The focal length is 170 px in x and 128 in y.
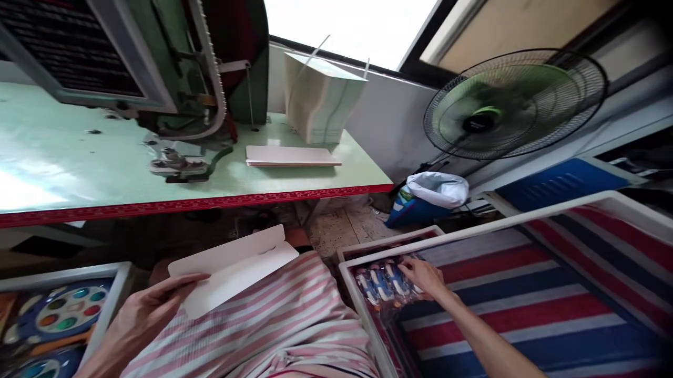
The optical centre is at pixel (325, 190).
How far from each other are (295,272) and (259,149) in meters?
0.471

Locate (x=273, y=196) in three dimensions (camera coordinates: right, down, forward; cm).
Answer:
(-11.8, 1.8, 37.5)

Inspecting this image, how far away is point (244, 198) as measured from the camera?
1.148 ft

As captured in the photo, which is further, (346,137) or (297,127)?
(346,137)

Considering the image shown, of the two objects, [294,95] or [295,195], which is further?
[294,95]

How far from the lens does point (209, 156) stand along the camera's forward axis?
0.367m

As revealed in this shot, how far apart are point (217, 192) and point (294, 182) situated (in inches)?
6.45

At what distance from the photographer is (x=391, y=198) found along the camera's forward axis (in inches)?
53.61

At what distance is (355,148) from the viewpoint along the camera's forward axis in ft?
1.983

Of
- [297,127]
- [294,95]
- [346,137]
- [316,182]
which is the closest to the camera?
[316,182]

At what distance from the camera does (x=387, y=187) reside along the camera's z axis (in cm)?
51.2

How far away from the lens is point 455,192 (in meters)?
1.031

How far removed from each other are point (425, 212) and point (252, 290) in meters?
1.214

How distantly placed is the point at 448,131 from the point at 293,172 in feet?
2.667

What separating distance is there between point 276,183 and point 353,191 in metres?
0.208

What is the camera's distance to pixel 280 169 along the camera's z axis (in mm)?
431

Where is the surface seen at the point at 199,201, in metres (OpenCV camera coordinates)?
(-0.243, 0.028, 0.318)

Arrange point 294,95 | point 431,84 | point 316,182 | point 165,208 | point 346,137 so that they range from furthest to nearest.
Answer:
point 431,84 → point 346,137 → point 294,95 → point 316,182 → point 165,208

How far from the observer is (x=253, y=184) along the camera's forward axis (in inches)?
14.55

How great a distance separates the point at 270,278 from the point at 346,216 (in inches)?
35.39

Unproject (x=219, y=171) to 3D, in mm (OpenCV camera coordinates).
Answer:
(-243, -58, 375)

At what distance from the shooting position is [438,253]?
0.830 m
